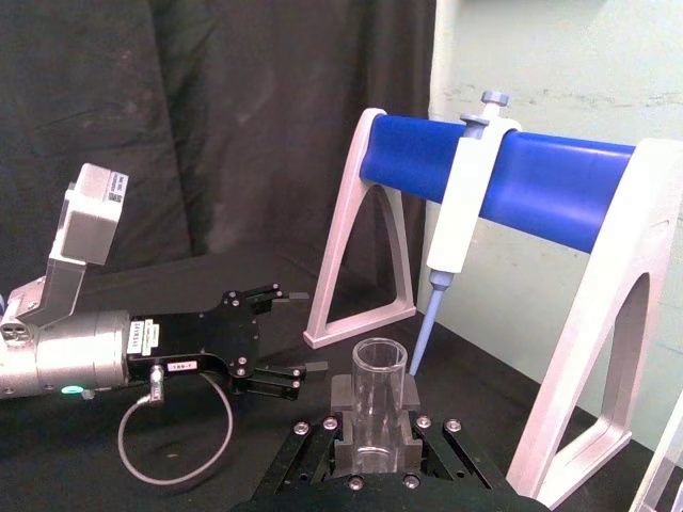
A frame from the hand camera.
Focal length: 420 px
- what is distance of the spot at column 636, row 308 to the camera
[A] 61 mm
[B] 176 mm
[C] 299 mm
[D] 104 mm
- [C]
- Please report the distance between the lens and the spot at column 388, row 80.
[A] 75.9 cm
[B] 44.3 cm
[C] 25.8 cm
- [A]
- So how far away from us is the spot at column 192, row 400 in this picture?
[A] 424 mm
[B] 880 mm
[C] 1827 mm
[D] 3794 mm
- [A]
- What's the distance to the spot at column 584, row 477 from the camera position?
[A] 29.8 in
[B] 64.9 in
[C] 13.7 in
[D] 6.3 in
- [C]
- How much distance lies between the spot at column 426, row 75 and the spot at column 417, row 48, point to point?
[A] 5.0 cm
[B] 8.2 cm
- [A]
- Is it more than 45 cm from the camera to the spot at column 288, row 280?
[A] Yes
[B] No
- [A]
